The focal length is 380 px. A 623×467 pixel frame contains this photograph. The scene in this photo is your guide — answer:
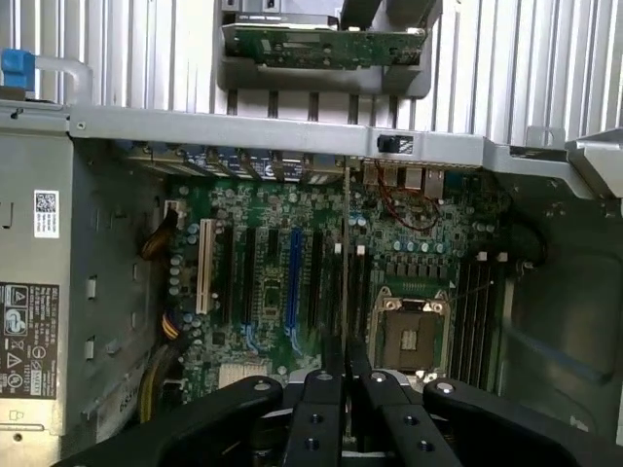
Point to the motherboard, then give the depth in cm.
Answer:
[263, 292], 36.2 cm

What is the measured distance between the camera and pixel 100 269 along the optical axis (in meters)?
0.24

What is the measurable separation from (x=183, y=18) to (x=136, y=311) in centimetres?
27.5

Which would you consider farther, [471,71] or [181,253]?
[471,71]

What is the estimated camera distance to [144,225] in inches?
12.44

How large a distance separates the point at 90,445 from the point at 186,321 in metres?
0.12

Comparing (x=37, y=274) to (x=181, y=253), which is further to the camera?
(x=181, y=253)

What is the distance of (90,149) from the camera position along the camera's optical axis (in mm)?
220

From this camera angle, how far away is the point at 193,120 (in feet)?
0.67

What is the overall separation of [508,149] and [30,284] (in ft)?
0.93

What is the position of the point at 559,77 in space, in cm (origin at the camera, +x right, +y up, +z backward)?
(25.4, 16.4, -38.6)

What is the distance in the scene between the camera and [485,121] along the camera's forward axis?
0.38 m

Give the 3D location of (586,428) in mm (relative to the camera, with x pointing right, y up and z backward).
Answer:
(194, -134, -267)

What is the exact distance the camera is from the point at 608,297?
0.25 meters

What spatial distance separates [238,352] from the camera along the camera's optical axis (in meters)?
0.36

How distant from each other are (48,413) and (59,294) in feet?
0.22

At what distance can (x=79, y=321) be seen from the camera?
0.732ft
